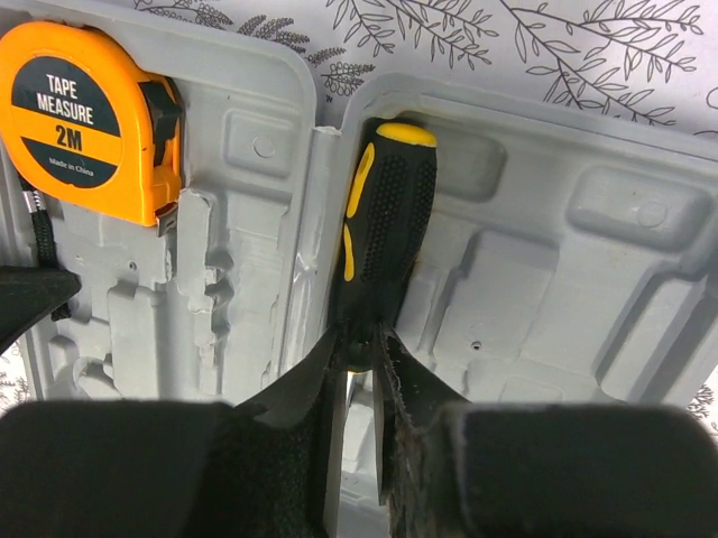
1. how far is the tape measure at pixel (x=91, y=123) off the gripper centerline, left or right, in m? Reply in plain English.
To be in line with the tape measure at pixel (x=91, y=123), the fingertips should slide 0.085m to the left.
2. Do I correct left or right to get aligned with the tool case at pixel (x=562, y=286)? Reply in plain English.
Relative to the gripper, the tool case at pixel (x=562, y=286) is on the right.
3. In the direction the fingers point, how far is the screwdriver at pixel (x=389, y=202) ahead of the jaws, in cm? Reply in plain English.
The remaining forward travel before the fingers are even with the screwdriver at pixel (x=389, y=202) is 1.2cm.
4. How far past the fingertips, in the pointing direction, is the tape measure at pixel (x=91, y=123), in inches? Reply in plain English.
The along-axis distance from the fingertips to the tape measure at pixel (x=91, y=123) works out to 1.7in.
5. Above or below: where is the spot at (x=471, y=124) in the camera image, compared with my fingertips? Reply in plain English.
The spot at (x=471, y=124) appears above the fingertips in the camera image.
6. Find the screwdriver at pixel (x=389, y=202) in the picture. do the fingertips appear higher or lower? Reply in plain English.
In the picture, the fingertips appear lower than the screwdriver at pixel (x=389, y=202).
